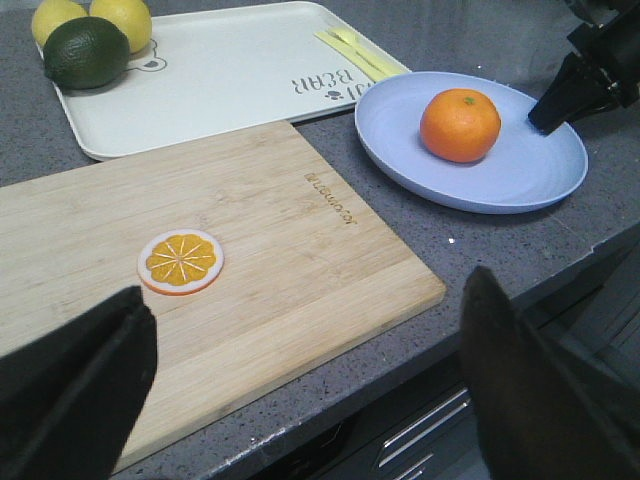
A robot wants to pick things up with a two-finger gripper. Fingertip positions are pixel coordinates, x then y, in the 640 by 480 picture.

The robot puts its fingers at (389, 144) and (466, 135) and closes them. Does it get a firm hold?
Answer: No

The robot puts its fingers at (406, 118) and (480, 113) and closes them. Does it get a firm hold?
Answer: Yes

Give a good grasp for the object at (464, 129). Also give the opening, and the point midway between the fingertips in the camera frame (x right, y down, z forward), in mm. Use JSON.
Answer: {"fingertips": [[413, 114], [504, 142]], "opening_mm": 90, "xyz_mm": [132, -86, 475]}

